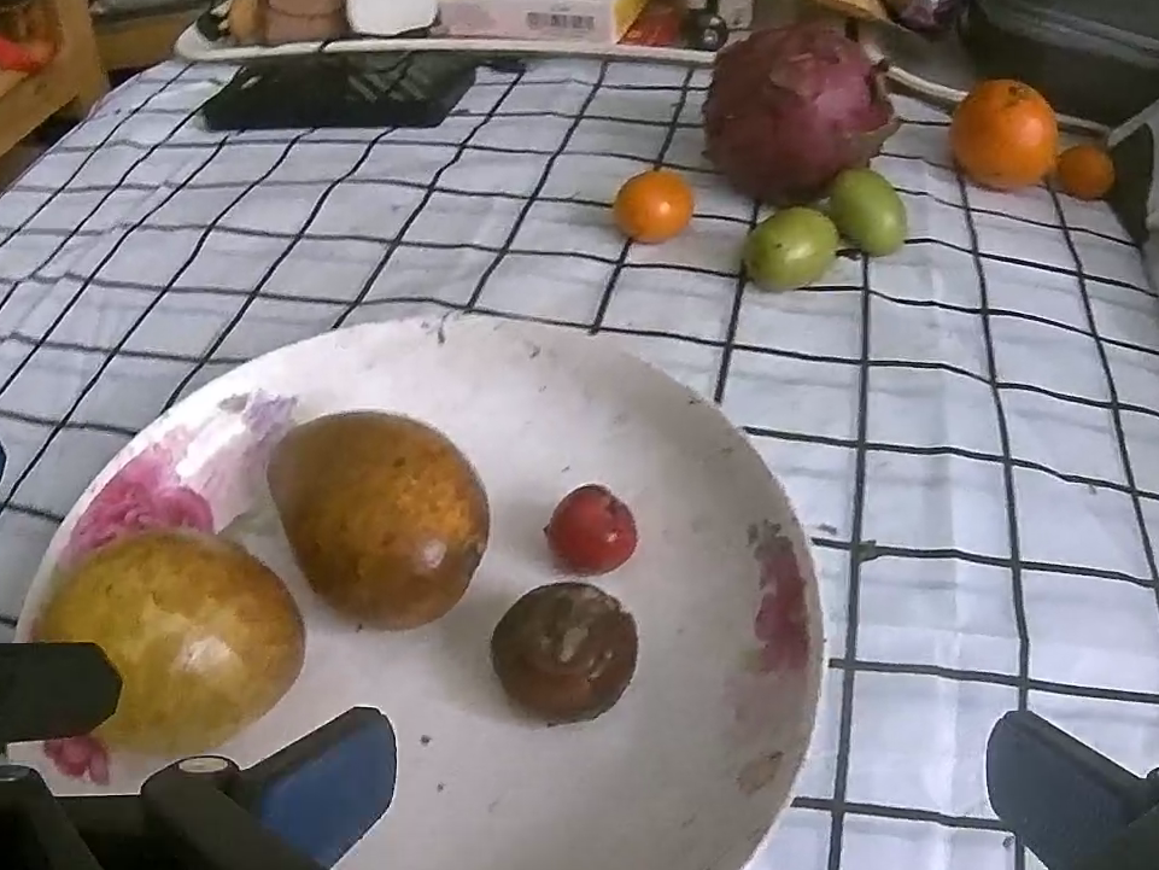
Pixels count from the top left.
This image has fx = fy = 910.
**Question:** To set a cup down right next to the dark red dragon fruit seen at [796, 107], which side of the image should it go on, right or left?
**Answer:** Right

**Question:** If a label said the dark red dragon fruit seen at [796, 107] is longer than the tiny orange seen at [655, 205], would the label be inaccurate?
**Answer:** No

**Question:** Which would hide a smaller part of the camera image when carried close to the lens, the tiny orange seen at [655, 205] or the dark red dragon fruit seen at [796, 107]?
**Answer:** The tiny orange

